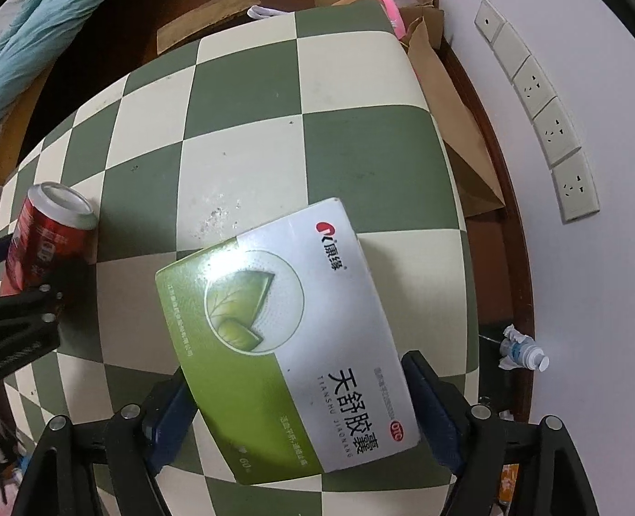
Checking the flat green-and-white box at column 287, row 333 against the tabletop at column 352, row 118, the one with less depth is the flat green-and-white box.
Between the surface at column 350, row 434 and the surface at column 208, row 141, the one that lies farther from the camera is the surface at column 208, row 141.
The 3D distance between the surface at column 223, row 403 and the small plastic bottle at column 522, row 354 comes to 20.9 inches.
